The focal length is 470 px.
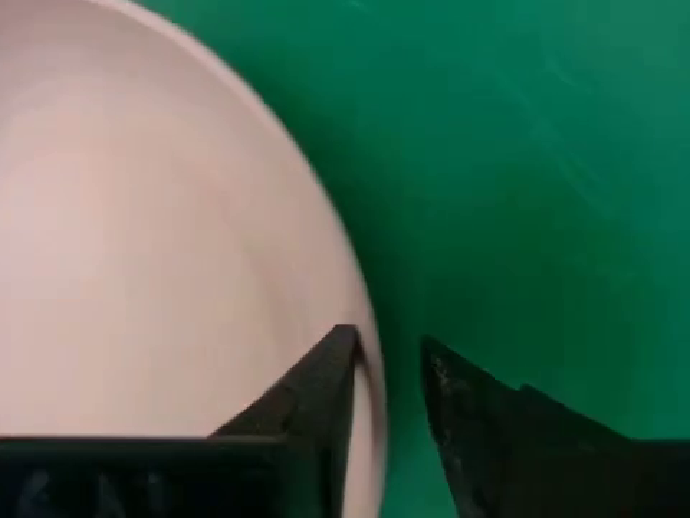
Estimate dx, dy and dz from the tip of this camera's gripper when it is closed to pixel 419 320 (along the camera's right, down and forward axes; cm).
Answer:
(1.0, -0.4, 0.7)

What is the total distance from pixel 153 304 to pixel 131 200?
3.2 cm

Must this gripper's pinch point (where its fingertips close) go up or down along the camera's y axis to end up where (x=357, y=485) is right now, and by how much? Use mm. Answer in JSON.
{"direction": "down", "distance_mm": 35}

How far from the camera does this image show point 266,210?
0.12 meters

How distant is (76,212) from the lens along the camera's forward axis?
0.15 meters

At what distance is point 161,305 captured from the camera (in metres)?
0.14

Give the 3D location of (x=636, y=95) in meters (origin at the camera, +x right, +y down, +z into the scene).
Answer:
(0.057, -0.032, 0.092)

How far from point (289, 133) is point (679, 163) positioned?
0.281 feet

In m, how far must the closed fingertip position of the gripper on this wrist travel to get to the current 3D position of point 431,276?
0.02

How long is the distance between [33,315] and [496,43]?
16.5 cm

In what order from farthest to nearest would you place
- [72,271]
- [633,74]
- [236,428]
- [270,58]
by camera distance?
[72,271] → [270,58] → [633,74] → [236,428]

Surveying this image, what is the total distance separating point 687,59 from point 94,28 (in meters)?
0.14

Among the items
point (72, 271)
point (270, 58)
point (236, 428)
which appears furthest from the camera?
point (72, 271)

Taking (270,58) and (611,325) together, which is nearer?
(611,325)

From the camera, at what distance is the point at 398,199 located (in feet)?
0.37

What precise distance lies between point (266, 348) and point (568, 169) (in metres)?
0.09

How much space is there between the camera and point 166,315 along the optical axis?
0.465ft

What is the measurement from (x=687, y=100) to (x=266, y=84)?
93 millimetres

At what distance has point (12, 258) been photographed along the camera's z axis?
0.511 feet

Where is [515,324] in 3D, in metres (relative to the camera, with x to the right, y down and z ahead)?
(0.039, 0.015, 0.107)

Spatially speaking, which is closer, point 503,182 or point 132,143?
point 503,182

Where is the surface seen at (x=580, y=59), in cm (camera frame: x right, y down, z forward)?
(4.8, -4.0, 9.5)

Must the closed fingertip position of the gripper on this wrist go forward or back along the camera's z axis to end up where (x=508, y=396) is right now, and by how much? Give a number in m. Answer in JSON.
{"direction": "back", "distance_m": 0.039}

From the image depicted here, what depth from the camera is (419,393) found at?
118mm

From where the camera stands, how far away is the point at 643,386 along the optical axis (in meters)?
0.10

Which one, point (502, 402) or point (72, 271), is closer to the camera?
point (502, 402)

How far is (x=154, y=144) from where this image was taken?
0.13 metres
